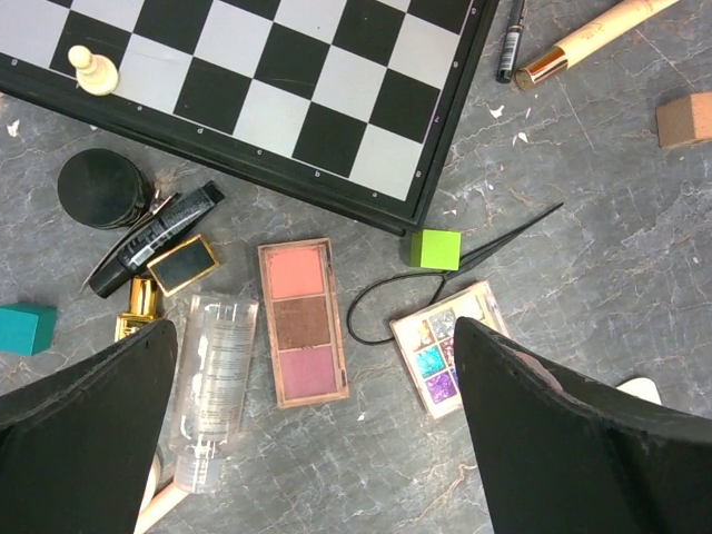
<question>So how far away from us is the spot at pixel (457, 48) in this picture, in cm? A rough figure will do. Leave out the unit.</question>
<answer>29</answer>
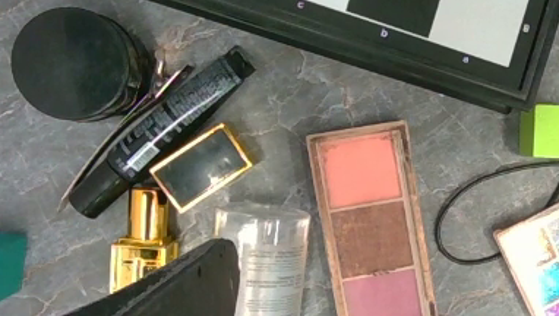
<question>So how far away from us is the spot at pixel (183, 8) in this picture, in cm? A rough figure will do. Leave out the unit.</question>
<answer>28</answer>
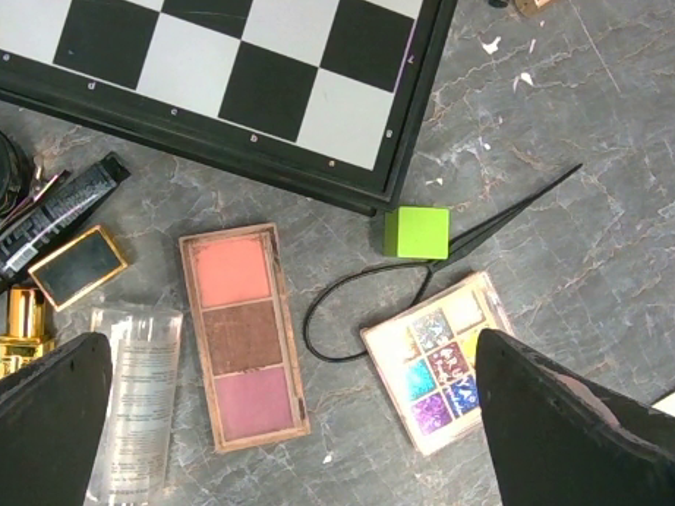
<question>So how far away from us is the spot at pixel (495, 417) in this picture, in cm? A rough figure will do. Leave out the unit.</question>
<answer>13</answer>
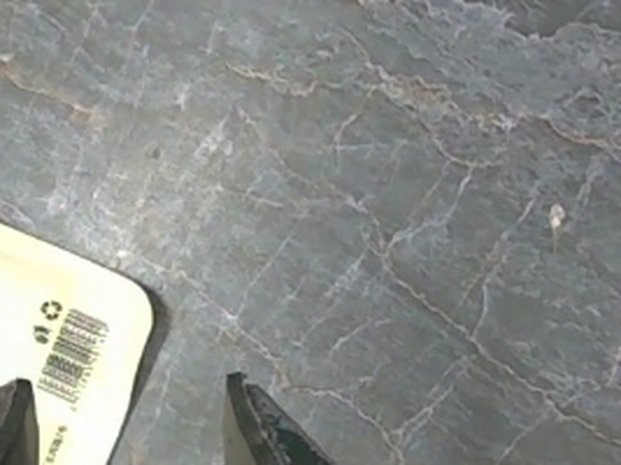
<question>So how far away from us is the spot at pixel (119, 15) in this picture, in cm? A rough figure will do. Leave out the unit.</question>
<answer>26</answer>
